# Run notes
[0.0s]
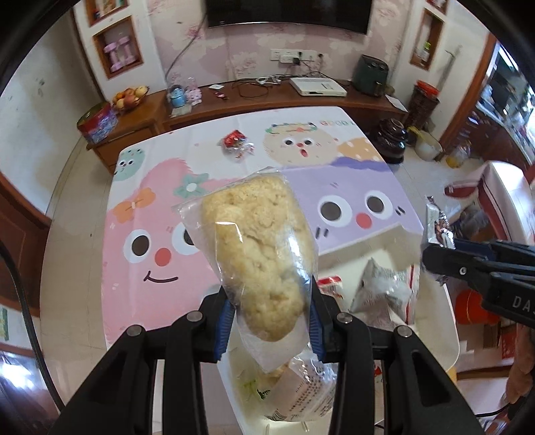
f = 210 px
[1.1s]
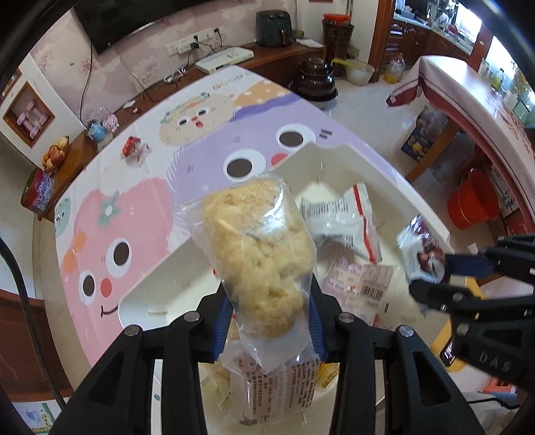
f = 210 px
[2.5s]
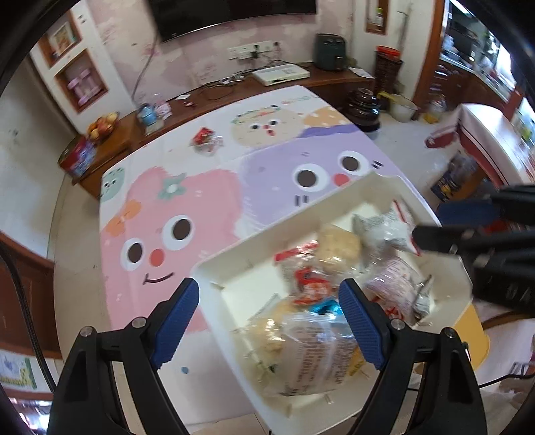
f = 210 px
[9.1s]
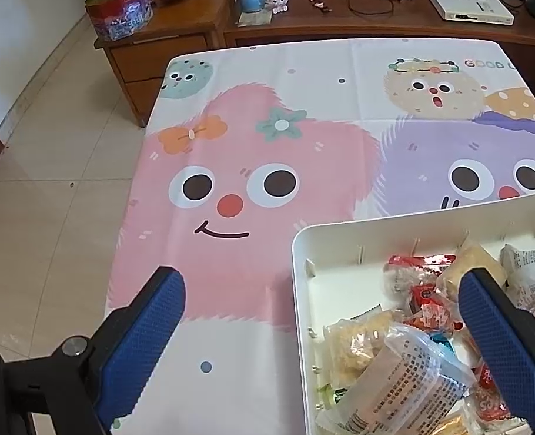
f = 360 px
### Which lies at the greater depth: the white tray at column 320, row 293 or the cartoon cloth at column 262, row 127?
the cartoon cloth

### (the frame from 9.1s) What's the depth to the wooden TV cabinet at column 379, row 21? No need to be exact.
1152 mm

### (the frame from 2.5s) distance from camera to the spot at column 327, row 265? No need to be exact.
239 mm

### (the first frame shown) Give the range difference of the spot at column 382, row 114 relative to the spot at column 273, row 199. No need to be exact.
1061 mm

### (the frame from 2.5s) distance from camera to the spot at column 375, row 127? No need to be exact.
1204 mm

